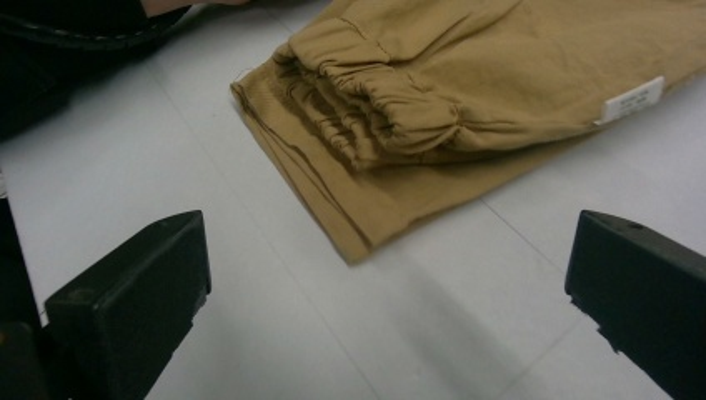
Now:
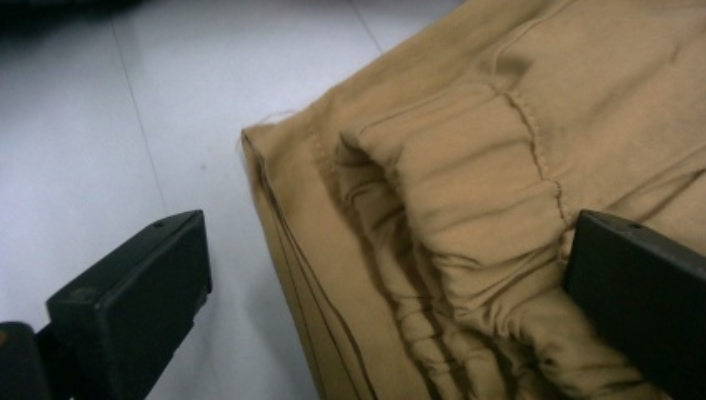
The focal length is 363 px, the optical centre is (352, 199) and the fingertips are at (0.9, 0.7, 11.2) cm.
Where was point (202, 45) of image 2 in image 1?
[199, 60]
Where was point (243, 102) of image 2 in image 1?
[228, 78]
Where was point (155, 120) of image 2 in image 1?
[182, 101]
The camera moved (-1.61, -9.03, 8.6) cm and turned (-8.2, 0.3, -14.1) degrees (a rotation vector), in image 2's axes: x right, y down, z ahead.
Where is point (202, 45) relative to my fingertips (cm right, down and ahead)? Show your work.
Same point in image 1: (199, 60)
Lens distortion: small
With the camera's turn undone = (199, 60) rotated by (8.2, -0.3, 14.1) degrees = (233, -41)
Parallax in y = -41 - 45 = -86 px
Pixels from centre = -41 - 199 = -240 px
Depth = (focal length * move down - pixels from centre * move ahead) / parallax = (363 * (-9.03) - (-240) * 8.6) / (-86) = (-3277.89 - (-2064)) / (-86) = -1213.89 / (-86) = 14.1 cm
Right of the camera = (x - centre x) * depth / focal length = (202 - 352) * 14.1 / 363 = -5.8 cm
Down from the camera = (y - centre y) * depth / focal length = (45 - 199) * 14.1 / 363 = -6.0 cm
From the fingertips = (right, down, depth) - fingertips = (-5.8, -6.0, 14.1) - (0.9, 0.7, 11.2) = (-6.7, -6.7, 2.9) cm
Is that point where the fingertips would close? no
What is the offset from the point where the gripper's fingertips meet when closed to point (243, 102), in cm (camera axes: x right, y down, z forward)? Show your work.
Same point in image 1: (228, 78)
Lens distortion: small
With the camera's turn undone = (228, 78) rotated by (8.2, -0.3, 14.1) degrees = (260, -12)
Parallax in y = -12 - 102 = -114 px
Pixels from centre = -12 - 199 = -211 px
Depth = (focal length * move down - pixels from centre * move ahead) / parallax = (363 * (-9.03) - (-211) * 8.6) / (-114) = (-3277.89 - (-1814.6)) / (-114) = -1463.29 / (-114) = 12.8 cm
Right of the camera = (x - centre x) * depth / focal length = (243 - 352) * 12.8 / 363 = -3.8 cm
Down from the camera = (y - centre y) * depth / focal length = (102 - 199) * 12.8 / 363 = -3.4 cm
From the fingertips = (right, down, depth) - fingertips = (-3.8, -3.4, 12.8) - (0.9, 0.7, 11.2) = (-4.7, -4.1, 1.6) cm
Is that point where the fingertips would close? no
